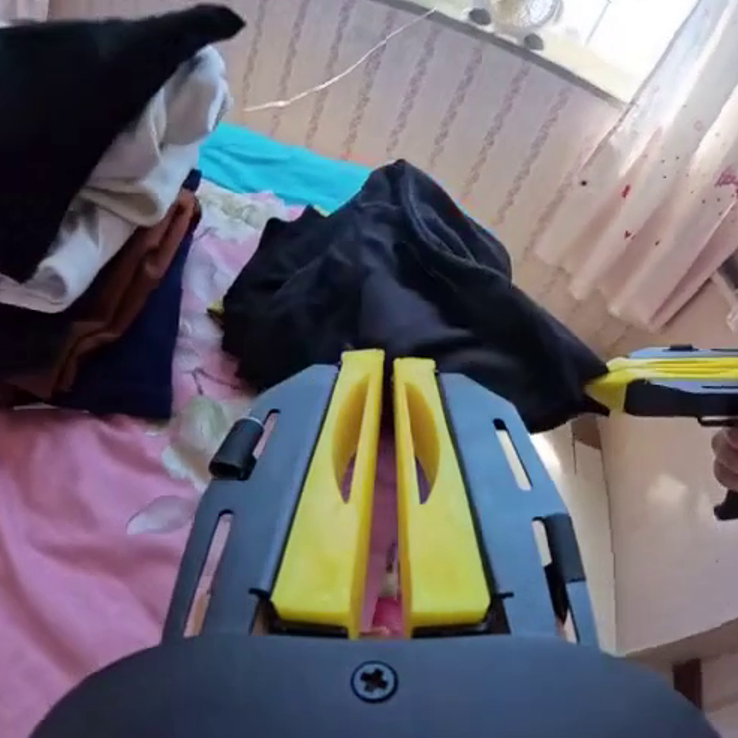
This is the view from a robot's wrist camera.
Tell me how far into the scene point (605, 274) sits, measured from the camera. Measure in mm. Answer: Close to 1202 mm.
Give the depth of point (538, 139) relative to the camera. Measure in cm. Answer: Somewhere near 111.3 cm.
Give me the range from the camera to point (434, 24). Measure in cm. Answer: Depth: 95.8 cm.
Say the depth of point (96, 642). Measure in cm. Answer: The depth is 20.8 cm.
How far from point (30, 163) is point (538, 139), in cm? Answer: That's roughly 129.9 cm.
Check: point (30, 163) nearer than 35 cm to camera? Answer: yes
